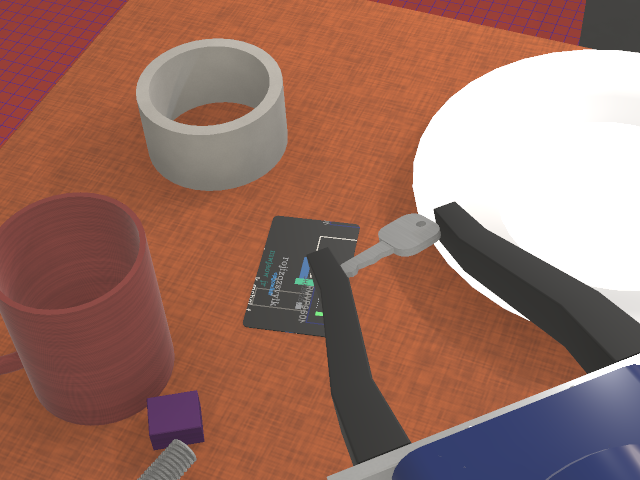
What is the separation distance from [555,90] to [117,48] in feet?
1.02

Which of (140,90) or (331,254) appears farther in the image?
(140,90)

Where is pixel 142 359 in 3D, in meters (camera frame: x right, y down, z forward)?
(-0.091, 0.061, 0.560)

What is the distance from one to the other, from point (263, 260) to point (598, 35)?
1.37 metres

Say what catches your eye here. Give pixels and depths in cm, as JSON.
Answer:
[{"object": "card", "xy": [290, 277], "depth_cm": 64.0}, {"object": "key", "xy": [397, 241], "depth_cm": 42.3}]

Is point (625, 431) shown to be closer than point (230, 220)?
Yes

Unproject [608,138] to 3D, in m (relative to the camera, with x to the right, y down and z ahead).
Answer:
(0.184, -0.065, 0.700)

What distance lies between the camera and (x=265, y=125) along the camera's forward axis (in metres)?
0.67

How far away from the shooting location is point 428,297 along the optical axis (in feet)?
2.06

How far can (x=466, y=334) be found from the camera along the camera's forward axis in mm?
608

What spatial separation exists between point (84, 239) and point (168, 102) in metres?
0.17

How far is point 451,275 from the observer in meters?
0.64

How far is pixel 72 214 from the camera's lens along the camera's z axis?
0.57 m

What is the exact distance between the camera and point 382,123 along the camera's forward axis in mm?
725

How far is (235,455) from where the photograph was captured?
1.851ft

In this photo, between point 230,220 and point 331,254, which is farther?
point 230,220

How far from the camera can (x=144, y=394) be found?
22.77 inches
